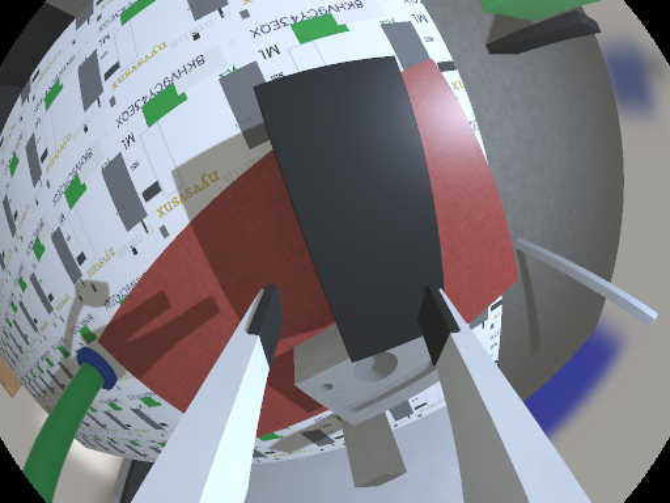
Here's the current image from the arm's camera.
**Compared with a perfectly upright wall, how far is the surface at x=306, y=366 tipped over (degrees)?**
0

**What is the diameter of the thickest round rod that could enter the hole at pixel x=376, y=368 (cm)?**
4.6

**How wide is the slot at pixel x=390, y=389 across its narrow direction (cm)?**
2.4

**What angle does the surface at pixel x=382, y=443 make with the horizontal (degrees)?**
90

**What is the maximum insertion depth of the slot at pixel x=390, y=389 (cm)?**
0.8

